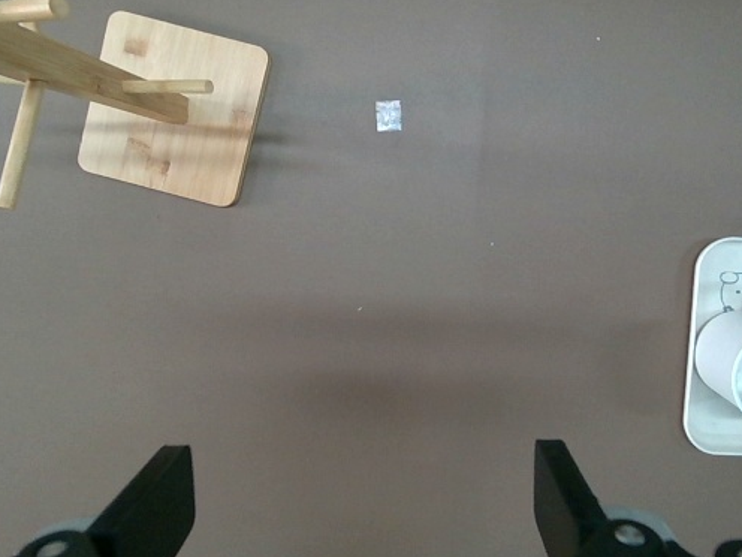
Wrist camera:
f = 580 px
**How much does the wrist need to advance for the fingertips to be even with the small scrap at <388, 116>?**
16.5 in

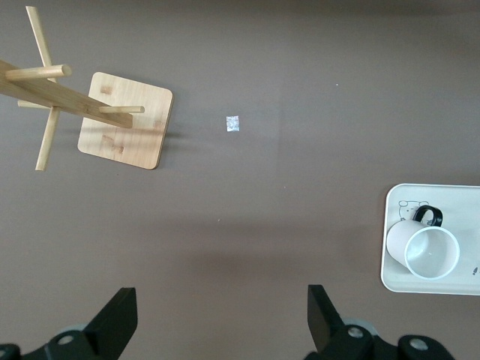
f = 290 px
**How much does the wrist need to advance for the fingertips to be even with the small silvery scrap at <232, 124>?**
16.6 in

